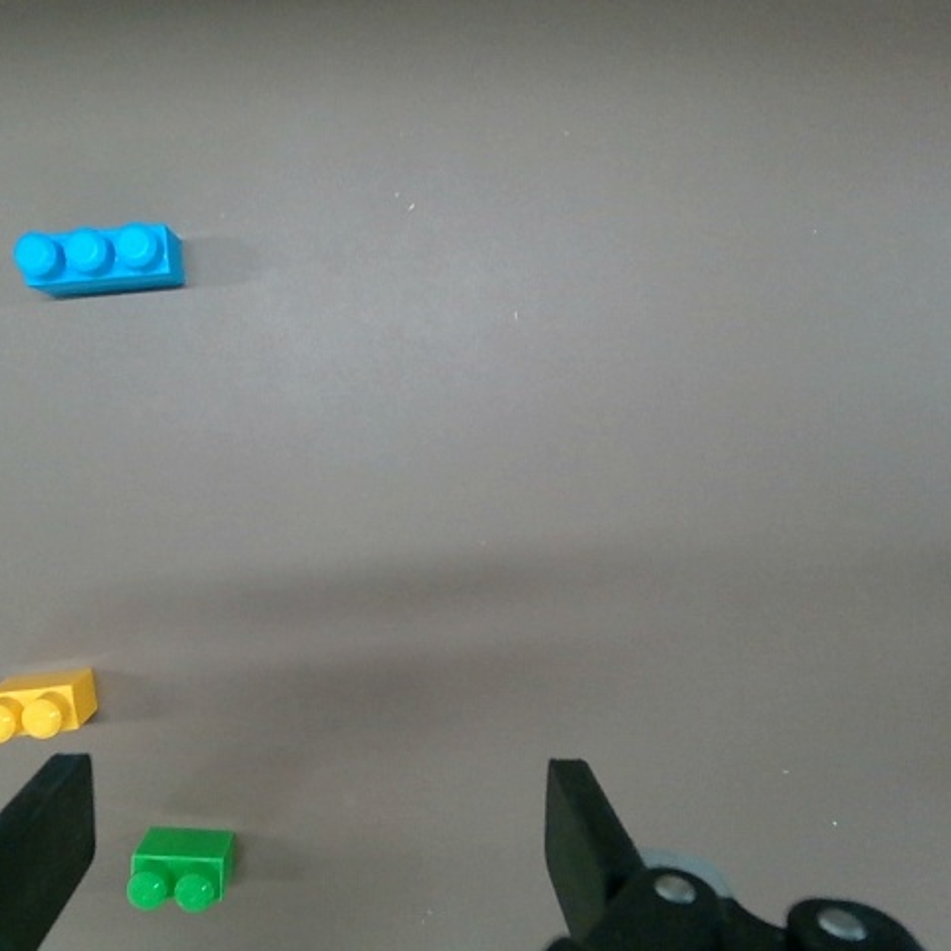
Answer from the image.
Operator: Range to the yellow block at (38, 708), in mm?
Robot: Its depth is about 497 mm.
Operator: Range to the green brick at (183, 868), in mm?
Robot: Its depth is about 517 mm.
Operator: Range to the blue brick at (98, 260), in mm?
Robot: Its depth is about 475 mm.
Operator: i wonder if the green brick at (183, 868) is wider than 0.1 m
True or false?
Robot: false
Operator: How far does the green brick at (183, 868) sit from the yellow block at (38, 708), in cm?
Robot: Around 14.6 cm, point to point.
